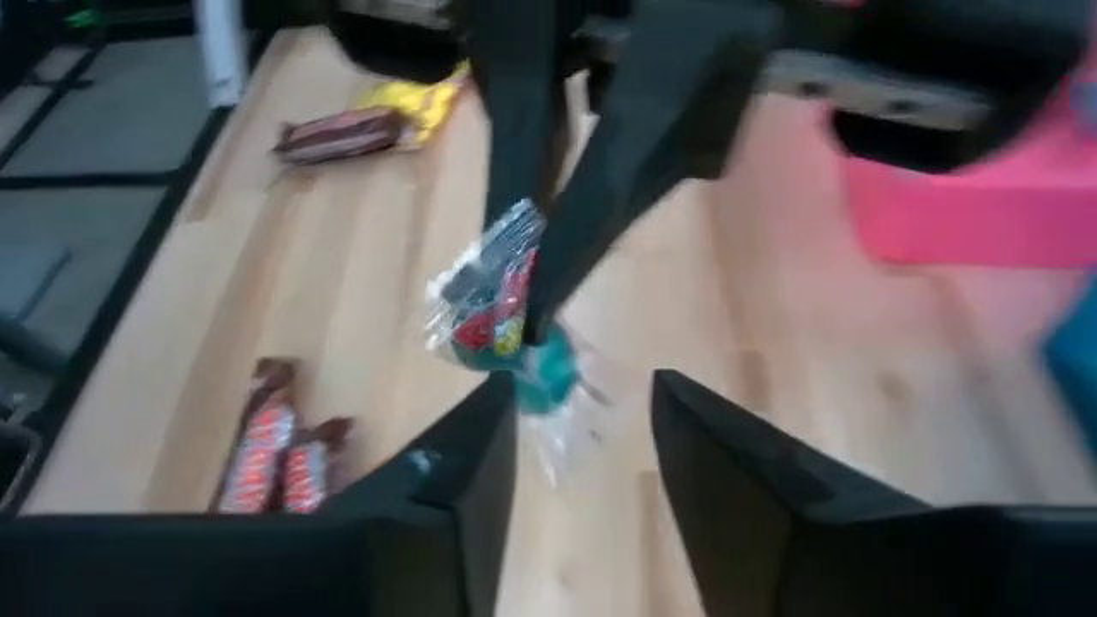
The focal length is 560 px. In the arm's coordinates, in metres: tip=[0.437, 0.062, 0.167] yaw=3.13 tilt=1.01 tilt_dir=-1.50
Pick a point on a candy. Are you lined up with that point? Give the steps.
Candy: at (499, 317)
Where the gripper would land, going straight down: (620, 578)
Gap right in the image ≈ -0.019 m
Gap up in the image ≈ 0.019 m
Image right, in the arm's axes = (cos(yaw), sin(yaw)) = (cos(3.13), sin(3.13)) = (-1.000, 0.012)
Image up, in the arm's axes = (-sin(yaw), cos(yaw)) = (-0.012, -1.000)
Move = gap right × image right + gap up × image up = -0.019 × (-1.000, 0.012) + 0.019 × (-0.012, -1.000) = (0.019, -0.019) m
Goal = tip + move = (0.437, 0.062) + (0.019, -0.019) = (0.456, 0.043) m
Length of the move = √(0.019² + (-0.019)²) = 0.027 m
Lined up (within 0.02 m)? 0.027 ≥ 0.02, so no
